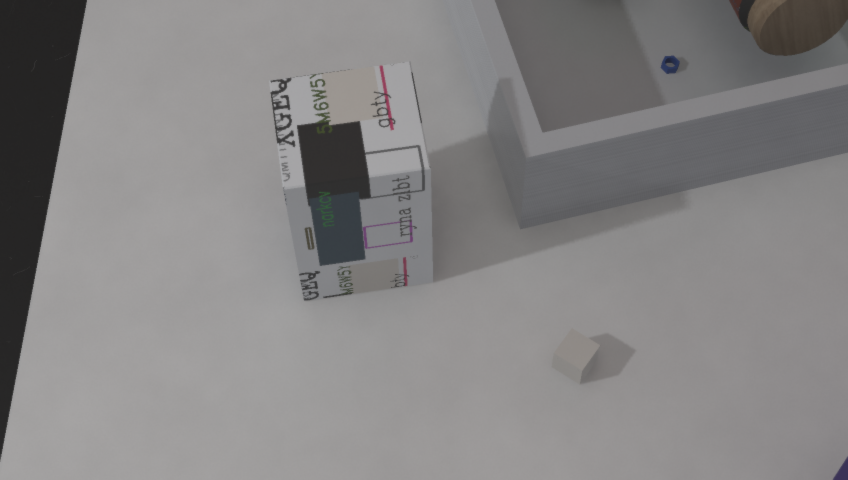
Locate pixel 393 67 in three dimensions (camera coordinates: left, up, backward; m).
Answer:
(0.015, 0.087, -0.741)

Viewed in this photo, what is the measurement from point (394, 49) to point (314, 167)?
203 mm

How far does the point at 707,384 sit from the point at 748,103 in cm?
15.1

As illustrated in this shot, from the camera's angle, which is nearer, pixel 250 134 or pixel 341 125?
pixel 341 125

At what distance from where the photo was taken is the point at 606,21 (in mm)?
900

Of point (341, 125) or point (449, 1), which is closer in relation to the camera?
point (341, 125)

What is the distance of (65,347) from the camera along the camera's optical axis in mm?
799

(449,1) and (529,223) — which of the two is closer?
(529,223)

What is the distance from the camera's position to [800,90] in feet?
2.574

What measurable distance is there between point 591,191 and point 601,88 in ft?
0.290

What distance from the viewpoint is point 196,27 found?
0.906 metres

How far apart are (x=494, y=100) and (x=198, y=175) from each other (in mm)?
179

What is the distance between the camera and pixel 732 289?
810mm

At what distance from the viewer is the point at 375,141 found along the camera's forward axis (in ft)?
2.361

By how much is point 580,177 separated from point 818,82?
137mm

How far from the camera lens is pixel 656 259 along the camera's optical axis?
0.820 meters

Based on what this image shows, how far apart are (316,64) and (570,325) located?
0.230 m

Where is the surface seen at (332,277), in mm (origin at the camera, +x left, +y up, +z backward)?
(49, -20, -792)

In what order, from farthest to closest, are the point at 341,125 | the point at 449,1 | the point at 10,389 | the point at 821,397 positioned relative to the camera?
1. the point at 10,389
2. the point at 449,1
3. the point at 821,397
4. the point at 341,125

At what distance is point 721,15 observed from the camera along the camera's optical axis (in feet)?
2.954

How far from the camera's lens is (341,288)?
0.804m

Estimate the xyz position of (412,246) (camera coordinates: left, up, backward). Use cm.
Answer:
(0.6, -0.3, -77.6)

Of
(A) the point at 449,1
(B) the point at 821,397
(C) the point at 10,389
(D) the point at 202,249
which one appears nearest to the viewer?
(B) the point at 821,397
